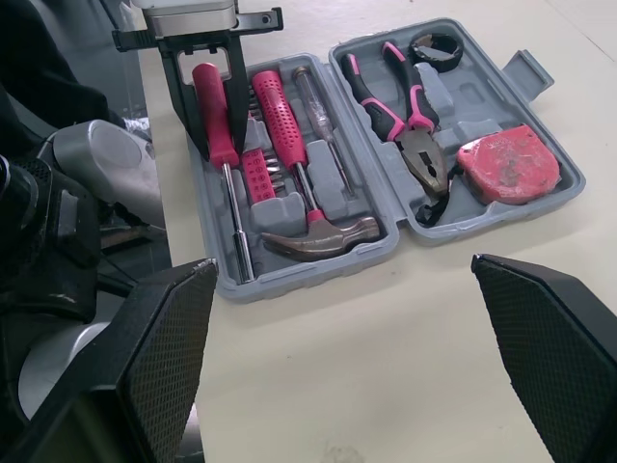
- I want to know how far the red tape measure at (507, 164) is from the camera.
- 25.4 centimeters
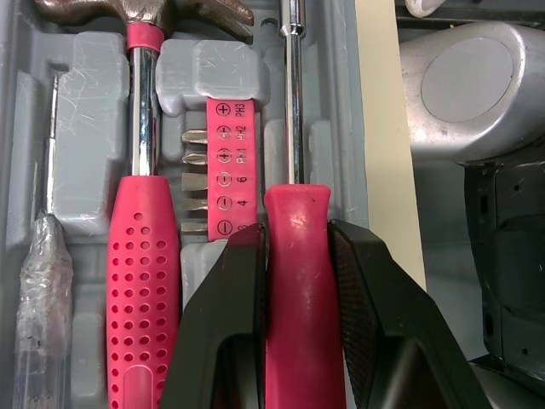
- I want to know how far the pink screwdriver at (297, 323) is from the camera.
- 8.1 centimeters
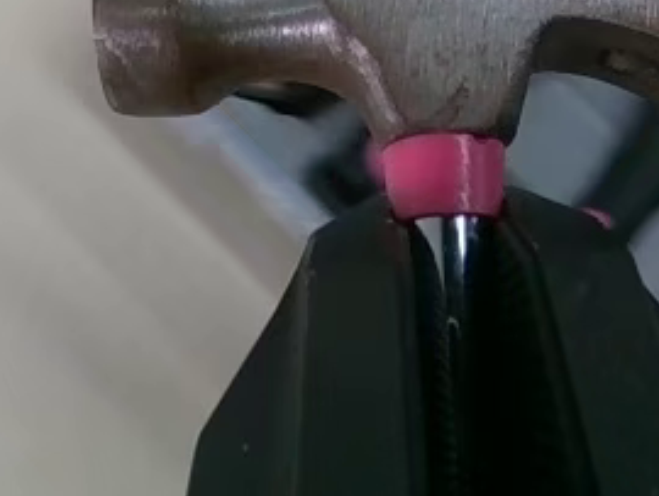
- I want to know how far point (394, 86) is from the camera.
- 9.2 centimeters
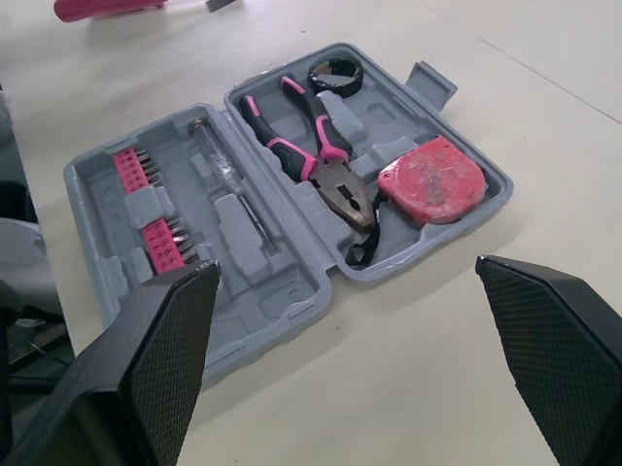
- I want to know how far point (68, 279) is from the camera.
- 24.8 centimeters
